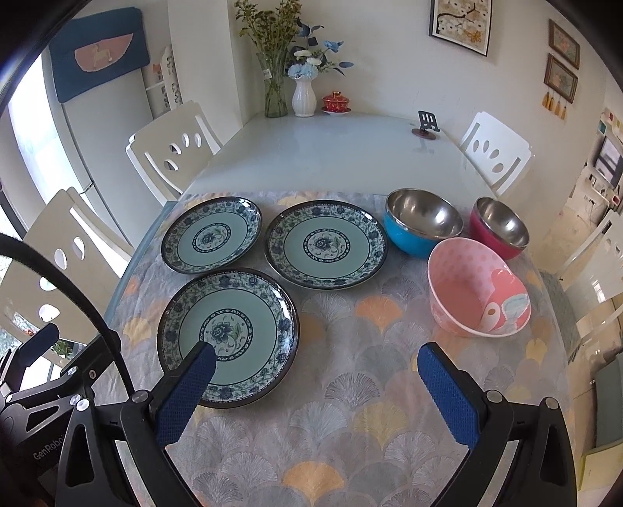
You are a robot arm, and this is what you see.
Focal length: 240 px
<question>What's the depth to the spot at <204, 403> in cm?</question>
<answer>approximately 20.2 centimeters</answer>
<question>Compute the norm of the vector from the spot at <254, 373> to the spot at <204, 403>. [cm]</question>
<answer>approximately 6.6 centimeters</answer>
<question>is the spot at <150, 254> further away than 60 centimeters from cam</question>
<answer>no</answer>
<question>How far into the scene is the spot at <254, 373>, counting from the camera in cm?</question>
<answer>approximately 23.8 centimeters</answer>
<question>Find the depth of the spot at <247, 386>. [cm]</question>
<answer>approximately 22.6 centimeters</answer>
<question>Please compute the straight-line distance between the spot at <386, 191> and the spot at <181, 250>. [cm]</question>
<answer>approximately 39.1 centimeters</answer>
